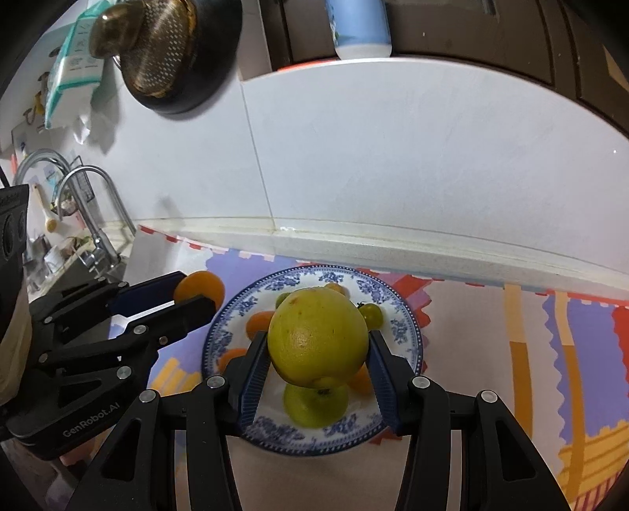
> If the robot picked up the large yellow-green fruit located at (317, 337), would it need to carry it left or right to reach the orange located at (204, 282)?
left
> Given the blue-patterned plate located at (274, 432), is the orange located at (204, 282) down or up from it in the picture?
up
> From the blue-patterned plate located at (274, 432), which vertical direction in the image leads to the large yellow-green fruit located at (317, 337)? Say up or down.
up
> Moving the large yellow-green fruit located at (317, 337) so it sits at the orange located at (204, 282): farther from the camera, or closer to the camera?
farther
